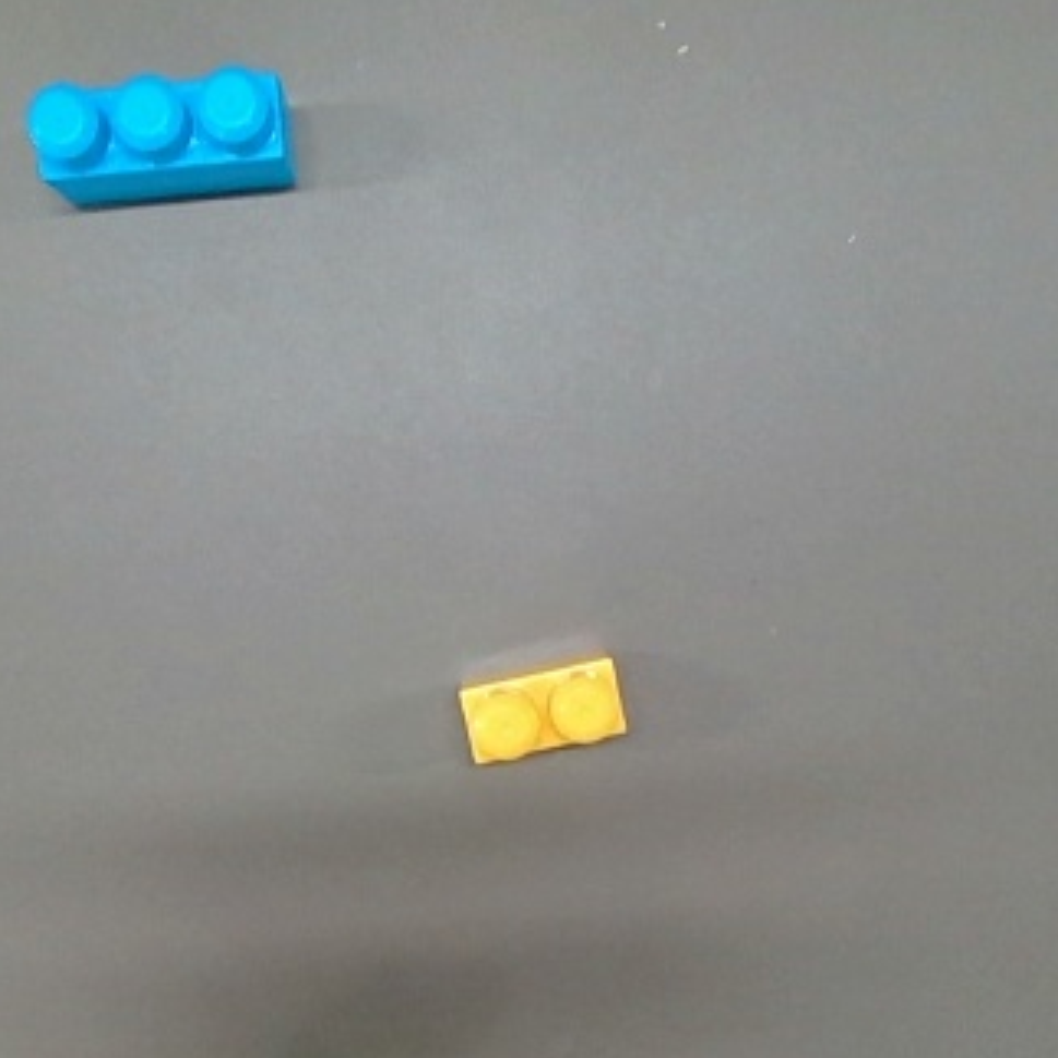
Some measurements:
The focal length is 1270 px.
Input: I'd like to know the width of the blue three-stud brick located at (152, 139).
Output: ~4.8 cm
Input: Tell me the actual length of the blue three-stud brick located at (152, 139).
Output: ~9.3 cm
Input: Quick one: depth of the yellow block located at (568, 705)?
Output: ~49.6 cm
